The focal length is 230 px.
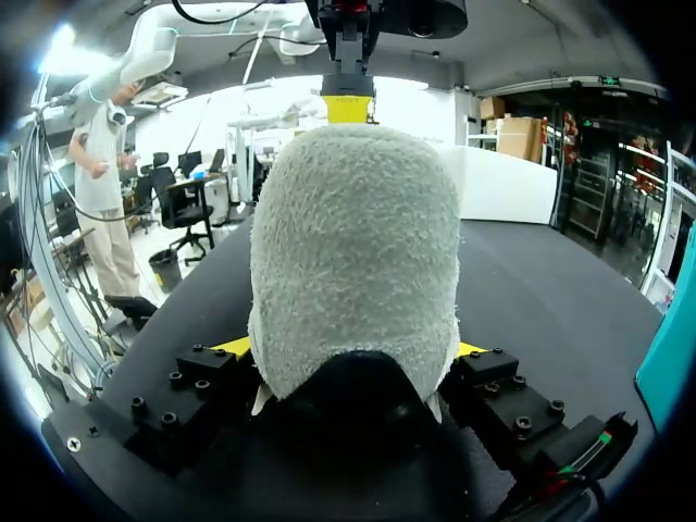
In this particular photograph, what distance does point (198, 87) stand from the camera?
312.9 centimetres

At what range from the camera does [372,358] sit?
0.056 metres

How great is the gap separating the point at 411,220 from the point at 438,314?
0.029 metres

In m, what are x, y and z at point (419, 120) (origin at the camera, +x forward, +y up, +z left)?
(4.011, 2.827, -1.436)

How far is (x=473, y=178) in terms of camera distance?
1.216 feet

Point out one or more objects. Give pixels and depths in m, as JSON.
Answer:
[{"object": "shoe", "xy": [355, 250], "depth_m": 0.058}]

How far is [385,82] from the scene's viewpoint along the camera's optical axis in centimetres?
363.3

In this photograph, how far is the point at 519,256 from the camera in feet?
0.853

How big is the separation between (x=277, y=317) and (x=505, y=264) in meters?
0.277

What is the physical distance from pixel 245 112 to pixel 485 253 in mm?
1952

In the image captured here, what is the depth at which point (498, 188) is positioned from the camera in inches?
14.93

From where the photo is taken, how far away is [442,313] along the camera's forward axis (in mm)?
63

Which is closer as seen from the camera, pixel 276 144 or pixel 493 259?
pixel 493 259

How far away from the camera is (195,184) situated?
144.5 centimetres

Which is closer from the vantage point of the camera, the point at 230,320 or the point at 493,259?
the point at 230,320

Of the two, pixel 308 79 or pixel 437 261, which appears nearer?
pixel 437 261

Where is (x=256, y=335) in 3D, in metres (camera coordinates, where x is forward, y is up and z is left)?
(0.067, -0.025, 0.030)
